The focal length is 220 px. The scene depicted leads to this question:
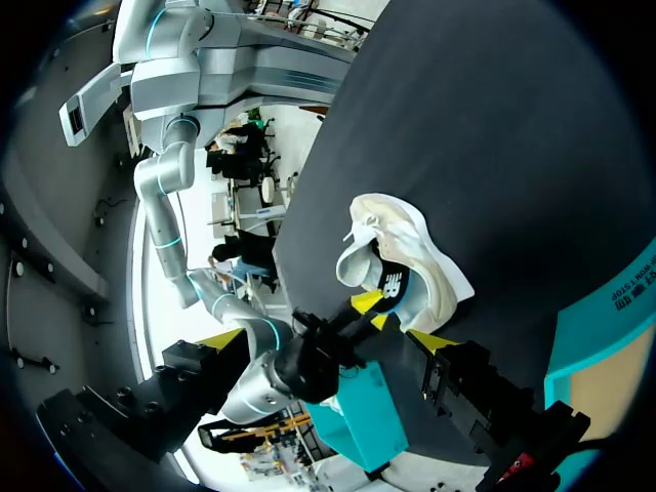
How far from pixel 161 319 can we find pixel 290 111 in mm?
3649

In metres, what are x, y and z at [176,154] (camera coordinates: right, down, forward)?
(-0.413, -0.269, 0.450)

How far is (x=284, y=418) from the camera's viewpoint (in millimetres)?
2003

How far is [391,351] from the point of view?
1.465 ft

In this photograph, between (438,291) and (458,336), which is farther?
(458,336)

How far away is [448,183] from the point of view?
0.283 meters

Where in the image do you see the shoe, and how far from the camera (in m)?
(406, 271), 0.287 m

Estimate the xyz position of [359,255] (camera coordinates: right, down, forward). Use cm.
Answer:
(4.7, 0.6, 30.6)

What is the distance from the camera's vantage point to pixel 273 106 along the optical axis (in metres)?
3.399

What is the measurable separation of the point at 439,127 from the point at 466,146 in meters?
0.060

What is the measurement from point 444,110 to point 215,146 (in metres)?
4.209

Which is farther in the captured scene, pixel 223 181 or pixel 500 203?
pixel 223 181

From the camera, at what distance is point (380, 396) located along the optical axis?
440 millimetres

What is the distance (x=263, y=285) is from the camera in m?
3.281

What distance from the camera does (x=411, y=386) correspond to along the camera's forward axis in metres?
0.389

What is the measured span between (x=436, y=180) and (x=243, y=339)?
13.29 inches

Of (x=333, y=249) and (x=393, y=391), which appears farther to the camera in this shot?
(x=333, y=249)

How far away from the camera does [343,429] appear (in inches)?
24.67
